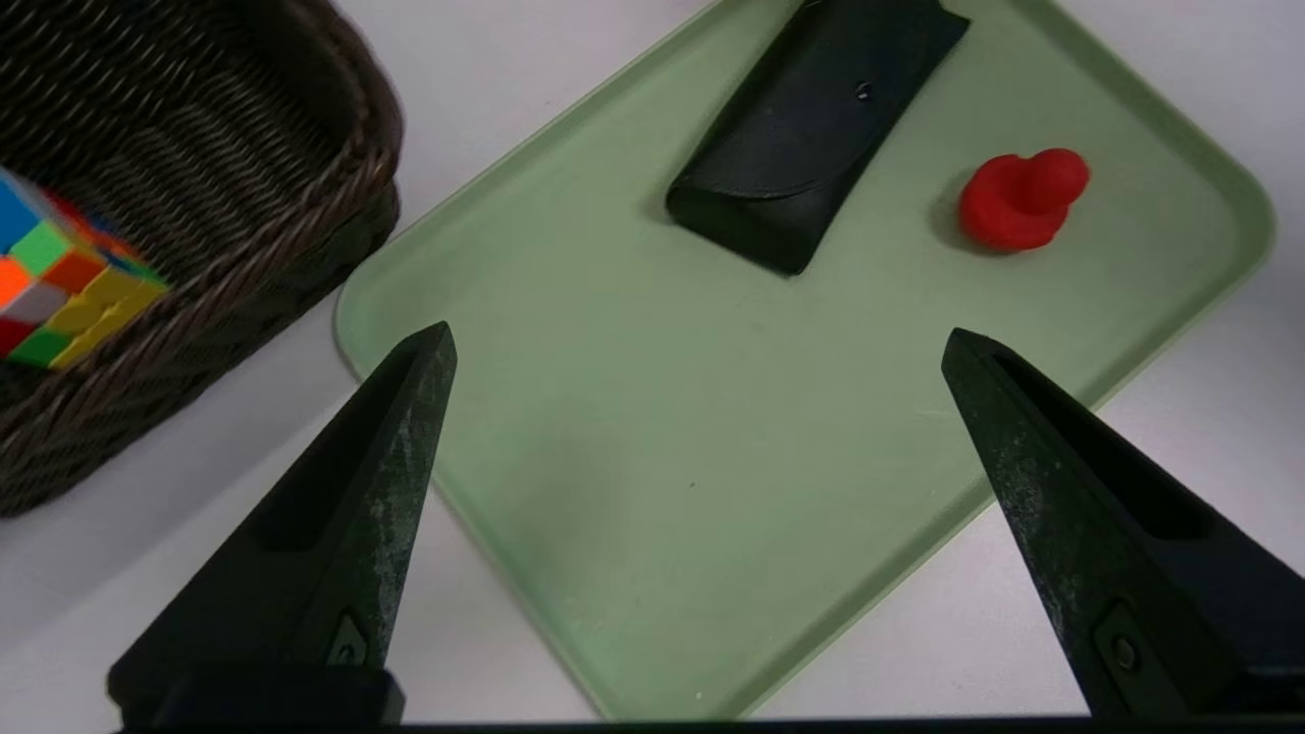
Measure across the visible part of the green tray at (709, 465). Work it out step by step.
Physical size ≈ 38.7 cm
Edge pixels: (481, 544), (1114, 57)
Apparent size = √((1114 - 481)² + (544 - 57)²) = 799 px
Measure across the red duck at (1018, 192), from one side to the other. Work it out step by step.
Physical size ≈ 4.4 cm
Edge pixels: (979, 168), (1064, 221)
Apparent size = √((1064 - 979)² + (221 - 168)²) = 100 px
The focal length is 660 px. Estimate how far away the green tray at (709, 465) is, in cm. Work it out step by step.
Distance = focal length × physical size / apparent size = 660 × 38.7 / 799 = 32.0 cm
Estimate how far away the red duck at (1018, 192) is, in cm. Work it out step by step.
Distance = focal length × physical size / apparent size = 660 × 4.4 / 100 = 29.0 cm
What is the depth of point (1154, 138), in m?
0.321
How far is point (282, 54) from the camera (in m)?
0.300
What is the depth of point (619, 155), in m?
0.336
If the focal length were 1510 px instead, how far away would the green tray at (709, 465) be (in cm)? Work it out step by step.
Distance = focal length × physical size / apparent size = 1510 × 38.7 / 799 = 73.1 cm
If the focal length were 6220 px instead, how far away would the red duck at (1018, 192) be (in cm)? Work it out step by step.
Distance = focal length × physical size / apparent size = 6220 × 4.4 / 100 = 273.7 cm
